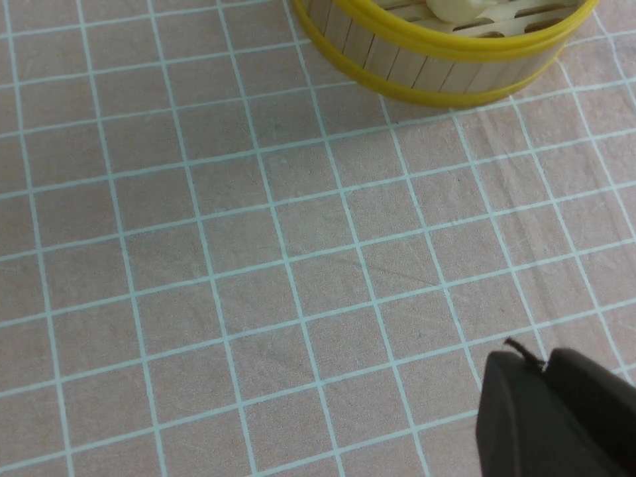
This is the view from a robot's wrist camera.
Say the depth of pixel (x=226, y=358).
Close to 35.9 centimetres.
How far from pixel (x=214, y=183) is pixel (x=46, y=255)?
That's roughly 11.4 centimetres.
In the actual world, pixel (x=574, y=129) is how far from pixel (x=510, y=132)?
My estimate is 5.3 centimetres.
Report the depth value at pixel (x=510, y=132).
That's 45.5 centimetres.
